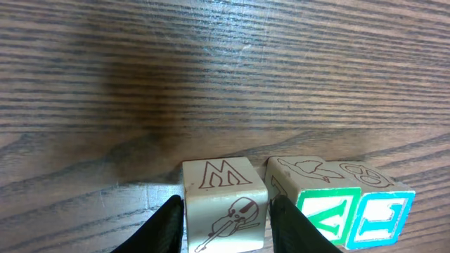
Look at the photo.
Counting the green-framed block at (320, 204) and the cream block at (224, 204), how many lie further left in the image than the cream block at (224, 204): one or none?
none
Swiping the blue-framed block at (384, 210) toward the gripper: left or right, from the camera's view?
left
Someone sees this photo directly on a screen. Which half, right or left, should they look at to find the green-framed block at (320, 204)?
right
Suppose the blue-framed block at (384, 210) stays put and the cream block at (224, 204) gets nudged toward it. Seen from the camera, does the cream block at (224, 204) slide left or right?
right
